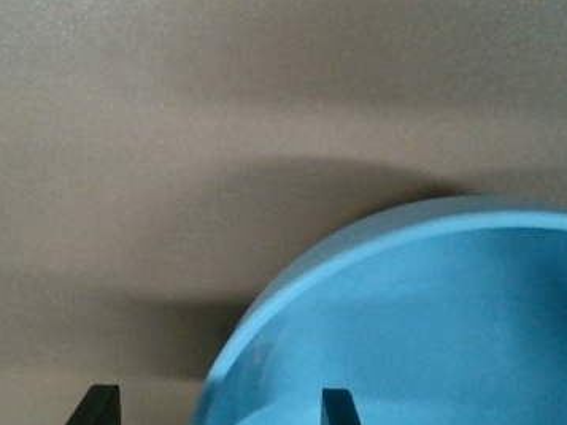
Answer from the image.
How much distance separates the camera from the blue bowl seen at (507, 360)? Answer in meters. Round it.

0.19

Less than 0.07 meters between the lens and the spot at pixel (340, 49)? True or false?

false

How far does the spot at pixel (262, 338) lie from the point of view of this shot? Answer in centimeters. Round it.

18

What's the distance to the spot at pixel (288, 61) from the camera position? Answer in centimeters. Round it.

16

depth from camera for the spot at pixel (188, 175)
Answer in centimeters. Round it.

17

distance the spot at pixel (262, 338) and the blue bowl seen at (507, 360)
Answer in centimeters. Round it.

7

